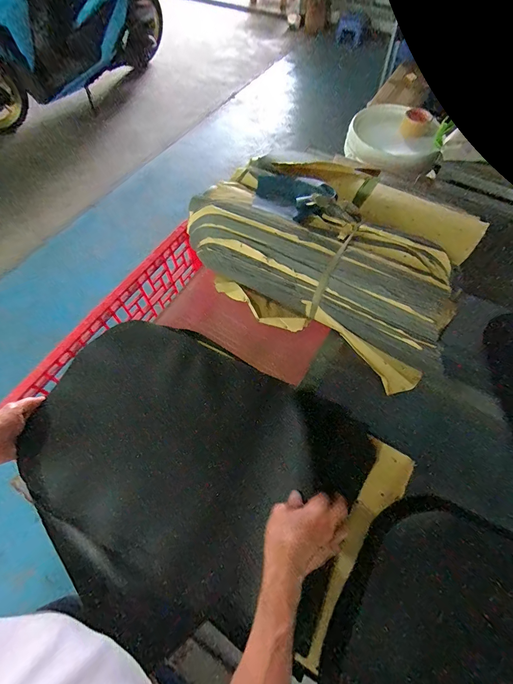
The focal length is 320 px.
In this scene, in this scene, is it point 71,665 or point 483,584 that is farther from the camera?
point 483,584

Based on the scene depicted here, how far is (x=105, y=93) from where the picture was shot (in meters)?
2.017

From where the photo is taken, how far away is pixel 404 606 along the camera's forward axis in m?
0.524

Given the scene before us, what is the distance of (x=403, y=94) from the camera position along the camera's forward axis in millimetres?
1423

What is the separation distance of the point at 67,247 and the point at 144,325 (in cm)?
123.6

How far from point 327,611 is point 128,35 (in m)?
2.646

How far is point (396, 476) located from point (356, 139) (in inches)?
38.92

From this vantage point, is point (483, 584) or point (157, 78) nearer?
point (483, 584)

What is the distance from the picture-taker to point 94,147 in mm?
1689

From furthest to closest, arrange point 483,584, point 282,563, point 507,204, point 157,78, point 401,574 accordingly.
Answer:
point 157,78
point 507,204
point 401,574
point 483,584
point 282,563

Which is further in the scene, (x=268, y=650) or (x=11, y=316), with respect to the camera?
(x=11, y=316)

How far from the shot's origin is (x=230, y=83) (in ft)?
6.791

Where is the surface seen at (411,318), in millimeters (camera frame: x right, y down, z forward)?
(257, -39, 527)

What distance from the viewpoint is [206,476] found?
22.23 inches

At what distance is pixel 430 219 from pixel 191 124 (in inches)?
65.14

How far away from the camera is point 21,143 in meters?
2.001

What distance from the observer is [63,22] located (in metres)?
1.654

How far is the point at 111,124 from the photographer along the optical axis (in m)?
1.673

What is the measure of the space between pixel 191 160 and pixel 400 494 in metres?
1.877

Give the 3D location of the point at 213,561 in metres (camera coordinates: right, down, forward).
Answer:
(-0.067, 0.344, 0.496)

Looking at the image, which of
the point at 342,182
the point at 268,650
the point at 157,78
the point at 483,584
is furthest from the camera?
the point at 157,78

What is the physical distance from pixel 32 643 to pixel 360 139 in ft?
4.149

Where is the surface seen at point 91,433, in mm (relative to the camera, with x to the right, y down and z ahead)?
(-284, 158, 546)
